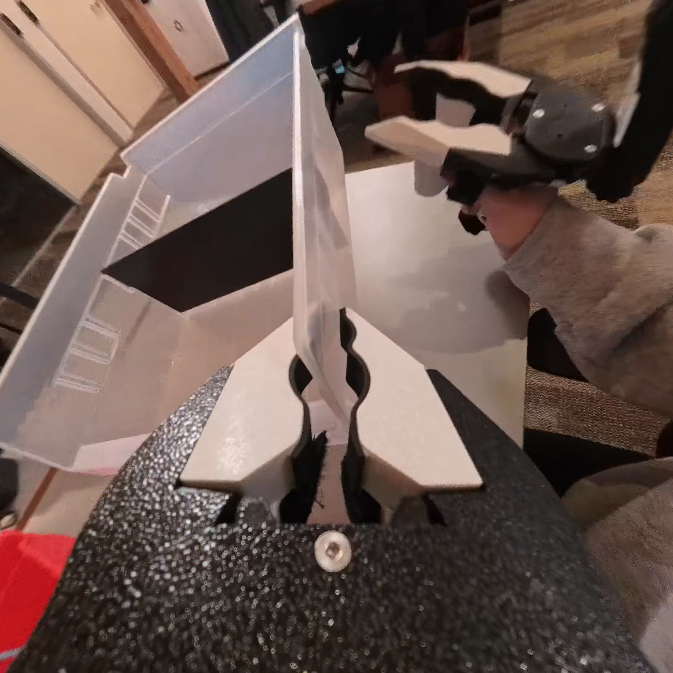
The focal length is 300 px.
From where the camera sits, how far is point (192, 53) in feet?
11.345

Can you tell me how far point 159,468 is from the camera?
65mm

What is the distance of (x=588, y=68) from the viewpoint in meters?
1.396

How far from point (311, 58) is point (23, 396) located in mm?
2030

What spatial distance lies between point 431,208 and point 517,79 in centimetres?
17.4

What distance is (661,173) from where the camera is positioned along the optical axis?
3.450 ft

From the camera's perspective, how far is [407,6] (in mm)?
1192

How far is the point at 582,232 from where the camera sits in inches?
9.41

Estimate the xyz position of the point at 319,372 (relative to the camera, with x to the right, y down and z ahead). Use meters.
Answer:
(-0.007, 0.013, 0.111)

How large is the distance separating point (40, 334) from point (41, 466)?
0.415 meters

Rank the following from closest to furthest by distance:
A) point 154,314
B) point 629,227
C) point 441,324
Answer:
point 154,314
point 441,324
point 629,227

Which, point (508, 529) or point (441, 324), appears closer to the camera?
point (508, 529)

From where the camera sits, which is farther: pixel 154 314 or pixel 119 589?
pixel 154 314

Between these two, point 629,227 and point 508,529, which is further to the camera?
point 629,227

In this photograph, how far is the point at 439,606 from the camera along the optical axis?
0.044 m

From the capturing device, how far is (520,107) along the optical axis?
22.9 cm

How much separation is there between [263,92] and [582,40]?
2.121m

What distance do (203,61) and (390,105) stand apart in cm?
334.5

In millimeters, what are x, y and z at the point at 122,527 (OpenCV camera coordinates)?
(-39, 35, 55)

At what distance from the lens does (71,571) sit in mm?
49

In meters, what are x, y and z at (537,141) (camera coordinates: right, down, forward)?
(0.133, -0.130, 0.208)

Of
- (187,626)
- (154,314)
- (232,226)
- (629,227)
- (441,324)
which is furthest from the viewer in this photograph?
(629,227)

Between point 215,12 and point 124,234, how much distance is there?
189.7 cm
